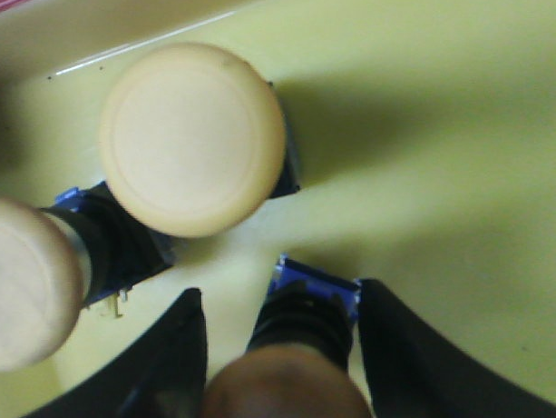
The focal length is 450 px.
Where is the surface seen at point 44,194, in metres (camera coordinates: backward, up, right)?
(-0.177, 0.006, -0.092)

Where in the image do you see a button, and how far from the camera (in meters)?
[289,384], 0.080 meters

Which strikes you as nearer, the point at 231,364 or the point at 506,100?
the point at 231,364

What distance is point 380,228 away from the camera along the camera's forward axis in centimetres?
16.3

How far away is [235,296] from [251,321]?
0.037ft

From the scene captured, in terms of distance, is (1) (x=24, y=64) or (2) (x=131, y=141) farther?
(1) (x=24, y=64)

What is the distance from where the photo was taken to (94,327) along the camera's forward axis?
18.0 cm

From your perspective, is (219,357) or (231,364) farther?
(219,357)

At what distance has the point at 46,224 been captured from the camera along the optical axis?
9.7cm

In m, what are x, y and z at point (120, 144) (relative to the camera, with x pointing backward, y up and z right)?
(-0.092, 0.013, -0.032)

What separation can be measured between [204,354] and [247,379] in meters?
0.030

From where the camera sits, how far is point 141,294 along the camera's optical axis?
177 millimetres

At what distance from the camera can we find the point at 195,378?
0.333 feet

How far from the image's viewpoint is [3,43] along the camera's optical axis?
15.1 cm

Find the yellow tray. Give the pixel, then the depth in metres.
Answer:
(443, 125), 0.157 metres

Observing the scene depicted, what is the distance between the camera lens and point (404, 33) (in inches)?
6.11

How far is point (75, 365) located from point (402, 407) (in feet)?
0.478

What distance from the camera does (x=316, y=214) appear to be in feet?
0.544

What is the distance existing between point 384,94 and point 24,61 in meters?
0.131
